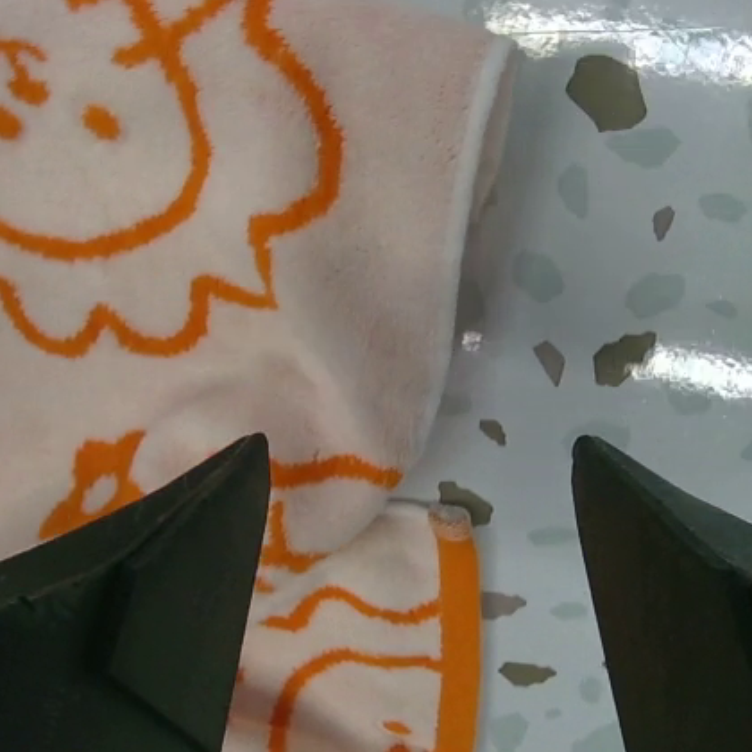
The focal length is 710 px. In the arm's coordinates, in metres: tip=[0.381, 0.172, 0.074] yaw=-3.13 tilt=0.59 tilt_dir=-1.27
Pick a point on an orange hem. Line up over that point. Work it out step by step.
Orange hem: pixel (457, 720)
Spot straight below the gripper: (461, 365)
Offset right in the picture: about 0.000 m
Offset up in the picture: about -0.136 m
Picture right, in the arm's axes = (cos(yaw), sin(yaw)) = (cos(-3.13), sin(-3.13)) = (-1.000, -0.012)
Picture up, in the arm's axes = (-sin(yaw), cos(yaw)) = (0.012, -1.000)
Move = offset right * picture right + offset up * picture up = 0.000 * (-1.000, -0.012) + (-0.136) * (0.012, -1.000) = (-0.002, 0.136) m
Goal = tip + move = (0.381, 0.172) + (-0.002, 0.136) = (0.379, 0.308) m
Length of the move = sqrt((-0.002)^2 + 0.136^2) = 0.136 m
Lined up already (within 0.02 m)? 0.136 >= 0.02, so no
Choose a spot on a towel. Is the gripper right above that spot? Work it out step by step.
Towel: pixel (158, 205)
Spot straight below the gripper: (461, 365)
Offset right in the picture: about -0.087 m
Offset up in the picture: about 0.046 m
Picture right, in the arm's axes = (cos(yaw), sin(yaw)) = (cos(-3.13), sin(-3.13)) = (-1.000, -0.012)
Picture up, in the arm's axes = (-sin(yaw), cos(yaw)) = (0.012, -1.000)
Move = offset right * picture right + offset up * picture up = -0.087 * (-1.000, -0.012) + 0.046 * (0.012, -1.000) = (0.088, -0.045) m
Goal = tip + move = (0.381, 0.172) + (0.088, -0.045) = (0.469, 0.127) m
Length of the move = sqrt(0.088^2 + (-0.045)^2) = 0.099 m
Lined up (within 0.02 m)? 0.099 >= 0.02, so no
